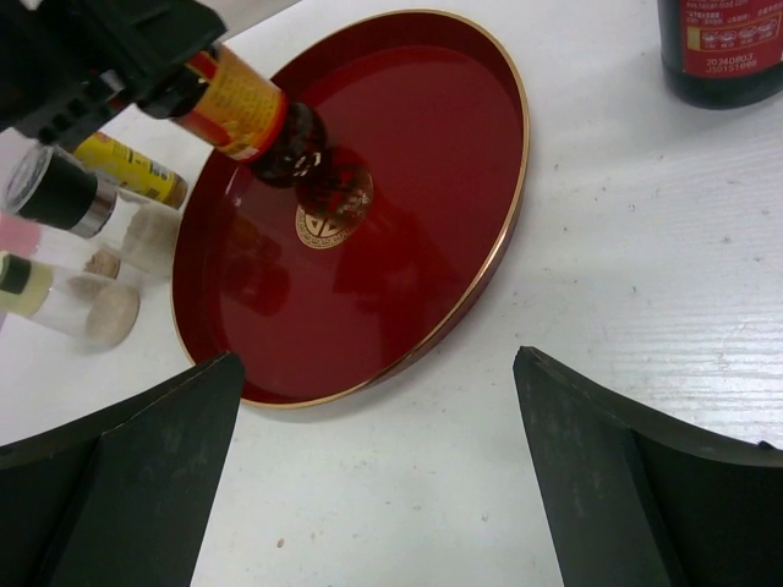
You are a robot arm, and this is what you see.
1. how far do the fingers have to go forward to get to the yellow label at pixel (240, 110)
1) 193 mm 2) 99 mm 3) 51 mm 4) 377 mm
1) 193 mm
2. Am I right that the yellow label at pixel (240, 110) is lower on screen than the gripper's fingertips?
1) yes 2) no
2) no
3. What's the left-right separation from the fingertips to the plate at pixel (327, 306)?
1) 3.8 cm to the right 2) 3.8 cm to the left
2) 3.8 cm to the left
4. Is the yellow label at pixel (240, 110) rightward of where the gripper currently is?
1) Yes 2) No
2) No
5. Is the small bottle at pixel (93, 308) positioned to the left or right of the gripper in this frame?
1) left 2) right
1) left
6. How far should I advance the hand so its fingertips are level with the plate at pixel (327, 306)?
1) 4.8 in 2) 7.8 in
1) 4.8 in
